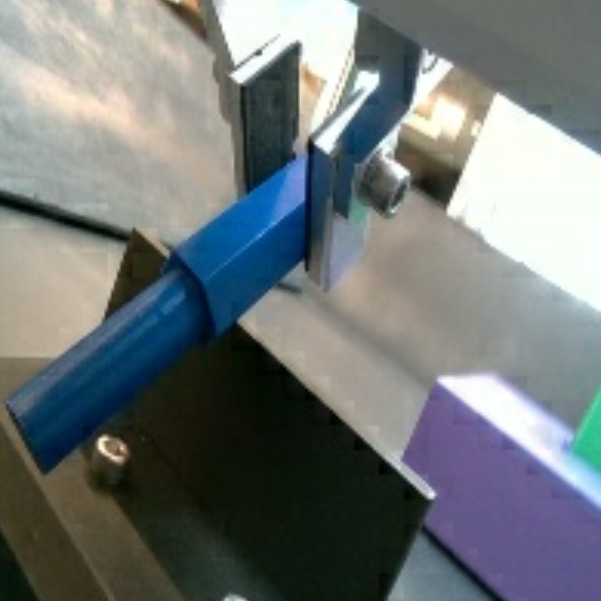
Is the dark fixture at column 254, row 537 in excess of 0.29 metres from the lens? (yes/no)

No.

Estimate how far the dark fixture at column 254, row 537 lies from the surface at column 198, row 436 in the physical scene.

Roughly 0.029 metres.

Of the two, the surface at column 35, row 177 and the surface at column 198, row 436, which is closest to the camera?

The surface at column 198, row 436.

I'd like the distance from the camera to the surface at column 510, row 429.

Roughly 0.231 metres.

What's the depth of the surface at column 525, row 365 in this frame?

Roughly 0.502 metres.

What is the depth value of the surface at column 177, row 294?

Roughly 0.111 metres.

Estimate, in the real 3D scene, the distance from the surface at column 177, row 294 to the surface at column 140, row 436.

Roughly 0.059 metres.

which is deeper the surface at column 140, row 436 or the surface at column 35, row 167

The surface at column 35, row 167.

